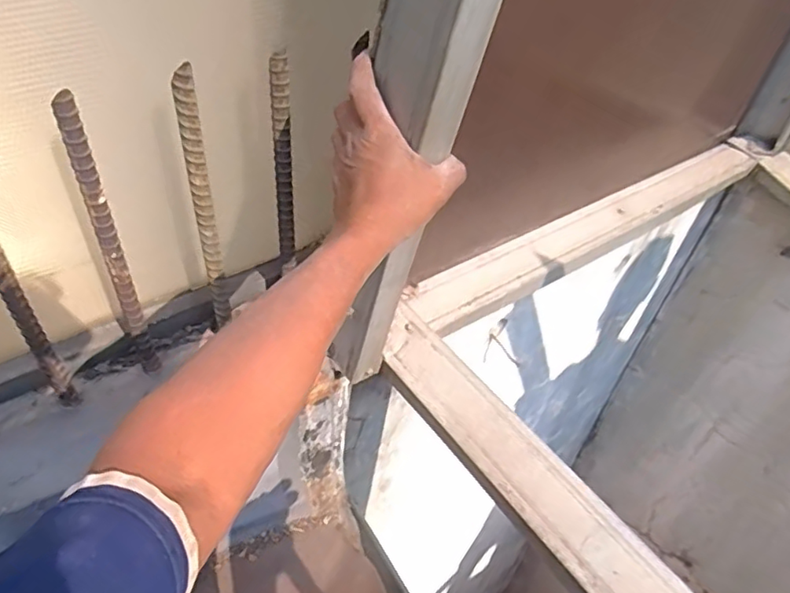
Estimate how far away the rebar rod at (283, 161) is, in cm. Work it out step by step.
Edge pixels: (278, 51), (286, 271)
Physical span ≈ 24.1 cm
Apparent span = sqrt((286 - 278)^2 + (271 - 51)^2) = 220 px
Focal length ≈ 590 px
Depth = focal length * physical span / apparent span = 590 * 24.1 / 220 = 64.6 cm
